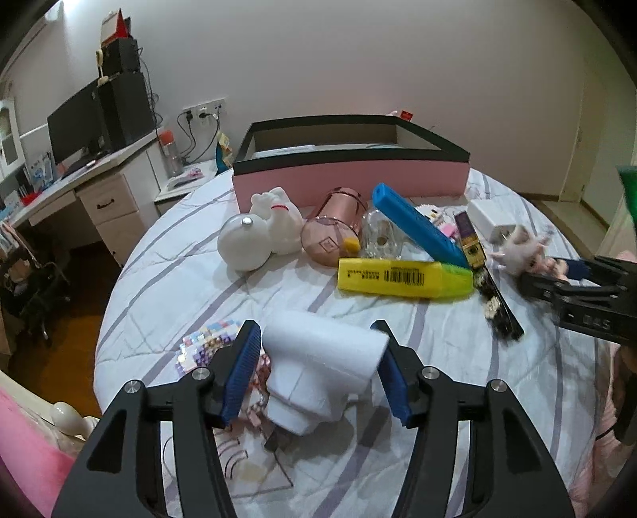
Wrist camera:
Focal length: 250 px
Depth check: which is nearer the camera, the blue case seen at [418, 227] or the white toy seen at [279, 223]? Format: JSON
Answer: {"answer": "blue case"}
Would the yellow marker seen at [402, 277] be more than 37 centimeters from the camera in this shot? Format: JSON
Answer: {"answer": false}
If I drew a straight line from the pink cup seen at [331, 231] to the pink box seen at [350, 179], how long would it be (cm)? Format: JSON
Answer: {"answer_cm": 9.6}
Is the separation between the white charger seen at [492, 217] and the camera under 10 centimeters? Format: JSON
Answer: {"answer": false}
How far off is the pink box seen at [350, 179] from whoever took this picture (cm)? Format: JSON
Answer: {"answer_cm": 24.1}
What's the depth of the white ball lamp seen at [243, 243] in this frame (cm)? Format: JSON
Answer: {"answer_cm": 16.8}
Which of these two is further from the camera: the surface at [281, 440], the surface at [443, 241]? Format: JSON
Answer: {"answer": "surface at [443, 241]"}
